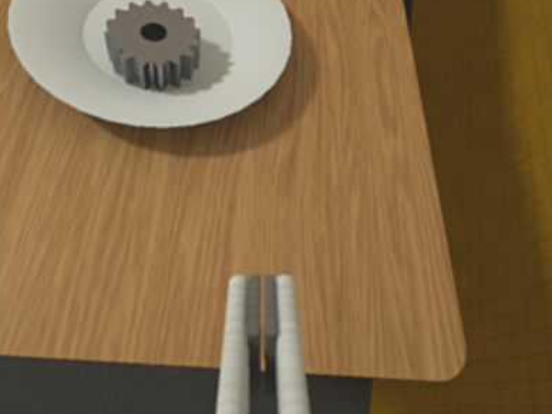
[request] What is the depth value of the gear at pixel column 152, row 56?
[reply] 19.2 centimeters or so.
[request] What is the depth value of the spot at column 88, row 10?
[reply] 21.9 centimeters or so.
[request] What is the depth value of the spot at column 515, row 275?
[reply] 56.0 centimeters or so.
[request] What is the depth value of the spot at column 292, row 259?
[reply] 18.6 centimeters or so.
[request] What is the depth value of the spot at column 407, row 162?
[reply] 22.5 centimeters or so.
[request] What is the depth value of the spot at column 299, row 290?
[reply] 18.1 centimeters or so.
